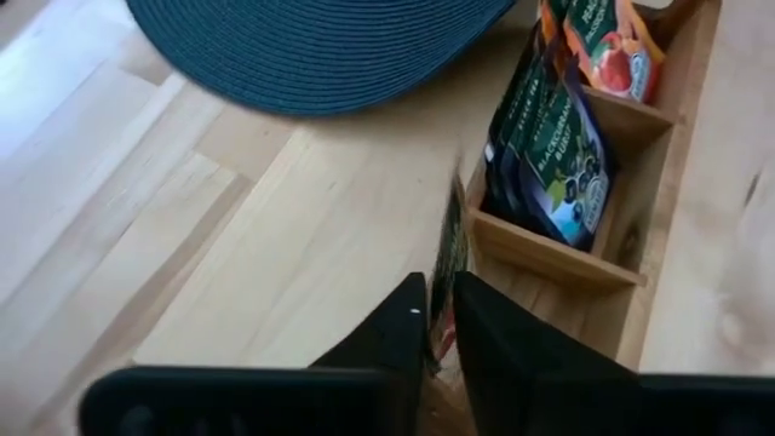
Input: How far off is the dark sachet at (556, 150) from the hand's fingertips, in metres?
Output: 0.095 metres in a straight line.
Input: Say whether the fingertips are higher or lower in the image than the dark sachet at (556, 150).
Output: The fingertips are lower in the image.
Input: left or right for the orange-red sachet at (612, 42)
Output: Right for the orange-red sachet at (612, 42).
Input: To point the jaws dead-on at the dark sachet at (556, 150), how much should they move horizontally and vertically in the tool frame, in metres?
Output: It's 0.059 metres right and 0.027 metres up.
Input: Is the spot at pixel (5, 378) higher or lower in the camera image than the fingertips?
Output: In the camera image, the spot at pixel (5, 378) appears lower than the fingertips.
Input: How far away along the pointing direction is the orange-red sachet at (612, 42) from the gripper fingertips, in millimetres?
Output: Estimated 112 millimetres.
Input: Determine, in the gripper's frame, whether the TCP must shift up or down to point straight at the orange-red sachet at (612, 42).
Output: Shift up.
